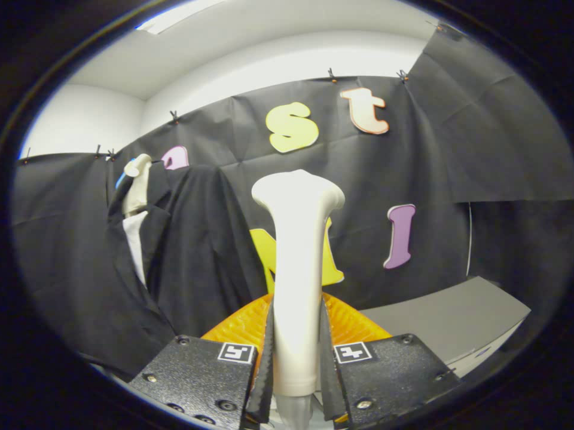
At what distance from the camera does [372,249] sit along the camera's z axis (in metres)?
0.64

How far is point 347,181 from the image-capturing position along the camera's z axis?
0.65 meters

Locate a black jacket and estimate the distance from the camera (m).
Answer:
(180,250), 0.285 m

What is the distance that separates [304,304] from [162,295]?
1.035 feet

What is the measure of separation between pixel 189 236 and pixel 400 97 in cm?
91.8

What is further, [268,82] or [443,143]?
[268,82]

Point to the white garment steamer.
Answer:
[298, 263]

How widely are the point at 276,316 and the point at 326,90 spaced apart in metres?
0.91

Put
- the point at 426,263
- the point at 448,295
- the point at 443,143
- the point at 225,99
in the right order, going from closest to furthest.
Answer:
the point at 448,295 → the point at 443,143 → the point at 426,263 → the point at 225,99

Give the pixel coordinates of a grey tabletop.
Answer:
[449,322]

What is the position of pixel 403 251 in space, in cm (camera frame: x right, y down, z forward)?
(44.1, 15.8, 62.7)

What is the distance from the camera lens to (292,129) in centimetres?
69.0

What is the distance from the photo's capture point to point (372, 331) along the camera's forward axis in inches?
3.00

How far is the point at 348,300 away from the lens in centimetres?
65.9

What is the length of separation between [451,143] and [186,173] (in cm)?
80.2

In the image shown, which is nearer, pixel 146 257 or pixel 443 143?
pixel 146 257

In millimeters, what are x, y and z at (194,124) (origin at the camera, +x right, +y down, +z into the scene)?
(-464, -508, 761)

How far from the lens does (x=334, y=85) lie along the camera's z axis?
647mm

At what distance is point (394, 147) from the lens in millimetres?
602

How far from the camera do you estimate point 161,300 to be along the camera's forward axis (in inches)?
10.70

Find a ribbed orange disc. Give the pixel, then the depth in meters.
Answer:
[246,326], 0.090 meters
